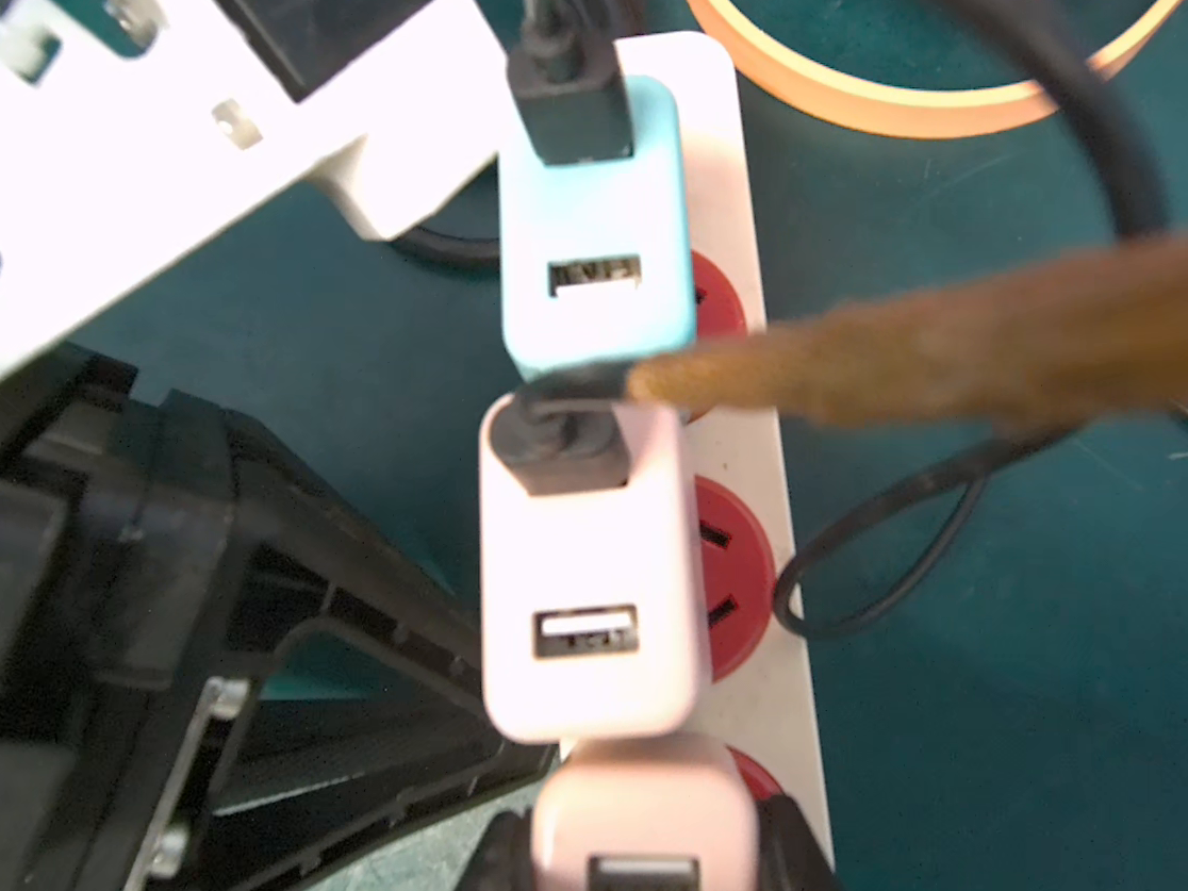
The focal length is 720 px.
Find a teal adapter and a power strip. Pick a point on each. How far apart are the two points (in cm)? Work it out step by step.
Teal adapter: at (592, 225), depth: about 8.8 cm
Power strip: at (756, 708), depth: about 15.2 cm
Gap in the image plane: about 8.3 cm
Depth gap = 15.2 - 8.8 = 6.4 cm
Straight-line distance = sqrt(gap in the image plane^2 + depth gap^2) = sqrt(8.3^2 + 6.4^2) = 10.5 cm
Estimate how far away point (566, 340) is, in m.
0.085
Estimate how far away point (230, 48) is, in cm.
9.0
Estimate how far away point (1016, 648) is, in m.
0.159
